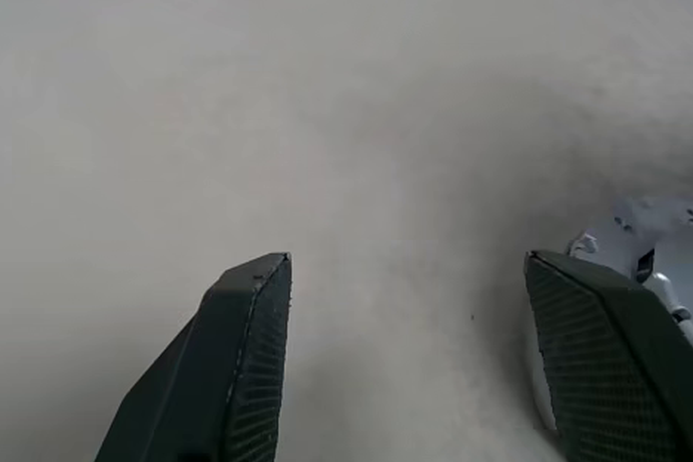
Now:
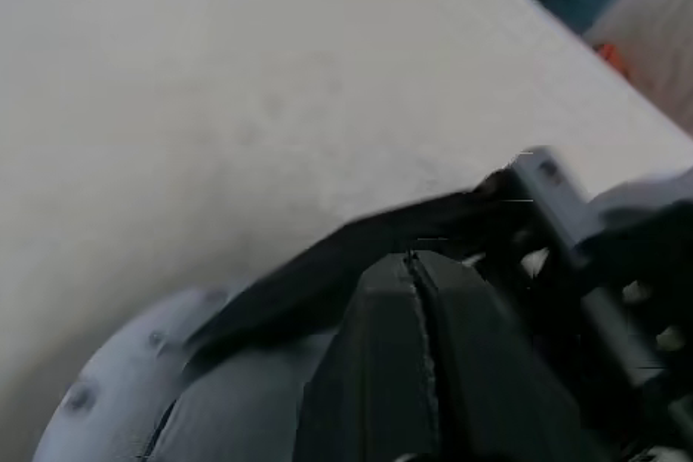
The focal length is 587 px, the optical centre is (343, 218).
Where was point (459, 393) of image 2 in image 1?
on the gripper
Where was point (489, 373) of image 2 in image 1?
on the gripper
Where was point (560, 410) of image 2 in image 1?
on the gripper
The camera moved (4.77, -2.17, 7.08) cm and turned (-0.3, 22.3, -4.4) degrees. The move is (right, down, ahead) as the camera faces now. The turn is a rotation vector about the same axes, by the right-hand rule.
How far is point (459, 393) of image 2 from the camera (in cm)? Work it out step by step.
In image 1: it moves with the camera, so can't triangulate
Depth by eye ≈ 6.3 cm
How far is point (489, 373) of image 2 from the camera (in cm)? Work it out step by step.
In image 1: it moves with the camera, so can't triangulate
Depth by eye ≈ 6.5 cm
